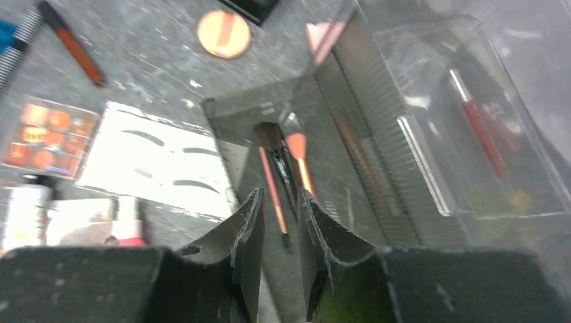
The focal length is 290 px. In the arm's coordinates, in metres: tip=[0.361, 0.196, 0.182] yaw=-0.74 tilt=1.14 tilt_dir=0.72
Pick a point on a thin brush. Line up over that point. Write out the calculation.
Thin brush: pixel (266, 129)
Where the gripper would land: (246, 214)
Error right in the image ~ 0.018 m
Error up in the image ~ 0.091 m
Image right, in the arm's axes = (cos(yaw), sin(yaw)) = (cos(-0.74), sin(-0.74)) = (0.738, -0.674)
Image up, in the arm's axes = (-sin(yaw), cos(yaw)) = (0.674, 0.738)
Move = error right * image right + error up * image up = 0.018 * (0.738, -0.674) + 0.091 * (0.674, 0.738) = (0.075, 0.055) m
New position = tip + move = (0.361, 0.196) + (0.075, 0.055) = (0.436, 0.251) m
Distance to move = sqrt(0.075**2 + 0.055**2) = 0.093 m
Lined up before moving (within 0.02 m)? 0.093 >= 0.02, so no
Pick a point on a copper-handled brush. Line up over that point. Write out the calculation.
Copper-handled brush: pixel (262, 151)
Where the gripper would land: (246, 214)
Error right in the image ~ 0.016 m
Error up in the image ~ 0.069 m
Image right, in the arm's axes = (cos(yaw), sin(yaw)) = (cos(-0.74), sin(-0.74)) = (0.738, -0.674)
Image up, in the arm's axes = (-sin(yaw), cos(yaw)) = (0.674, 0.738)
Move = error right * image right + error up * image up = 0.016 * (0.738, -0.674) + 0.069 * (0.674, 0.738) = (0.058, 0.040) m
New position = tip + move = (0.361, 0.196) + (0.058, 0.040) = (0.419, 0.236) m
Distance to move = sqrt(0.058**2 + 0.040**2) = 0.070 m
Lined up before moving (within 0.02 m)? 0.070 >= 0.02, so no
